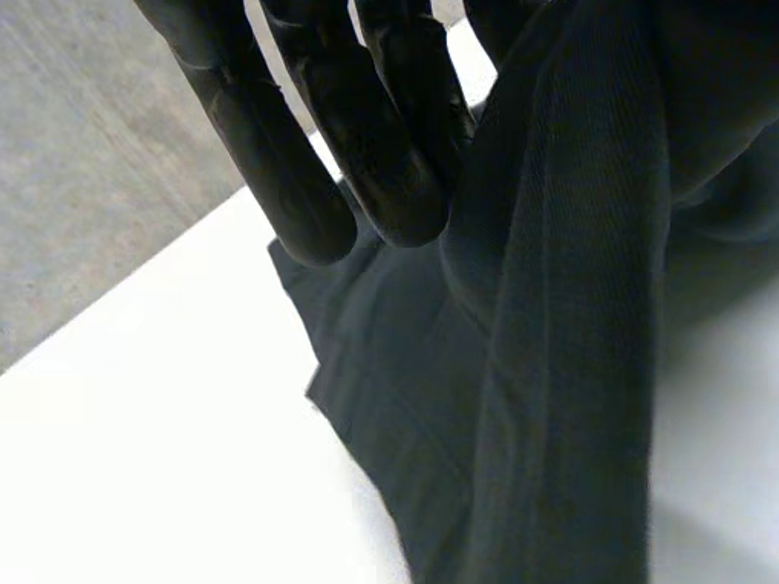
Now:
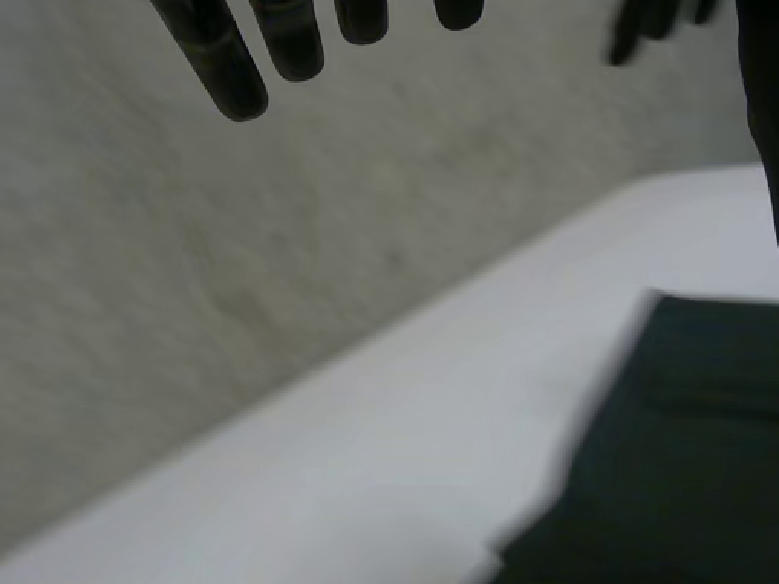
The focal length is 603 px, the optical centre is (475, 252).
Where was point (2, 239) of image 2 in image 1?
out of view
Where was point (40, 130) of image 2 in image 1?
out of view
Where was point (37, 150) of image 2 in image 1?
out of view
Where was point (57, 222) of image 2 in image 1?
out of view
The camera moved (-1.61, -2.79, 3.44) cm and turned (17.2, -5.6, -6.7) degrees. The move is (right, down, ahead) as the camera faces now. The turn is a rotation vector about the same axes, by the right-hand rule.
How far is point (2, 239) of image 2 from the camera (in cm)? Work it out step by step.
Match in image 1: out of view, so can't triangulate
Depth ~ 51.9 cm
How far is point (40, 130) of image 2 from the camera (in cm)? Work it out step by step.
Match in image 1: out of view, so can't triangulate
Depth ~ 53.4 cm
